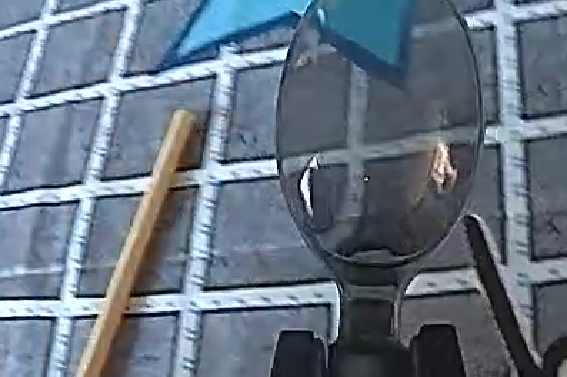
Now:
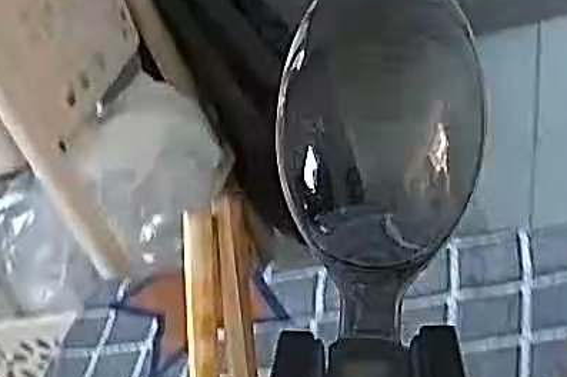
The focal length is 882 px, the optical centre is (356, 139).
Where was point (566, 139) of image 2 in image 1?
out of view
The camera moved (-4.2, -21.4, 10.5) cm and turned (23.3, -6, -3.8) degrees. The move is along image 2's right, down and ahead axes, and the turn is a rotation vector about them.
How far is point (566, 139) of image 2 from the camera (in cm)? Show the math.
Same point in image 1: out of view, so can't triangulate
Depth by eye ~ 158.0 cm
